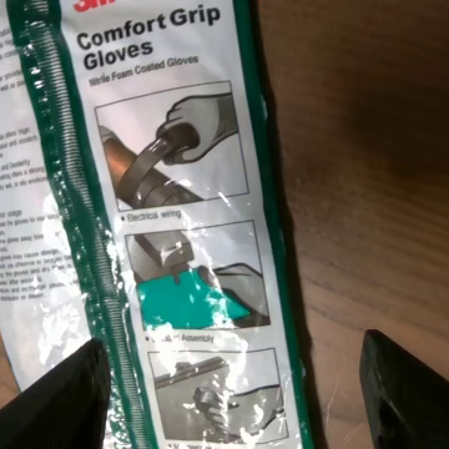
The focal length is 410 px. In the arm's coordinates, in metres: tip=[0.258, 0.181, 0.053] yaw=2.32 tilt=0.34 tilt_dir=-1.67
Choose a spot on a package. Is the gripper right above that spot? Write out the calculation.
Package: pixel (99, 97)
Going straight down, the gripper lands at: (259, 298)
Gap right in the image ~ -0.058 m
Gap up in the image ~ 0.069 m
Image right, in the arm's axes = (cos(yaw), sin(yaw)) = (cos(2.32), sin(2.32)) = (-0.681, 0.732)
Image up, in the arm's axes = (-sin(yaw), cos(yaw)) = (-0.732, -0.681)
Move = gap right * image right + gap up * image up = -0.058 * (-0.681, 0.732) + 0.069 * (-0.732, -0.681) = (-0.011, -0.089) m
New position = tip + move = (0.258, 0.181) + (-0.011, -0.089) = (0.247, 0.092) m
Distance to move = sqrt((-0.011)**2 + (-0.089)**2) = 0.090 m
Lined up (within 0.02 m)? 0.090 >= 0.02, so no
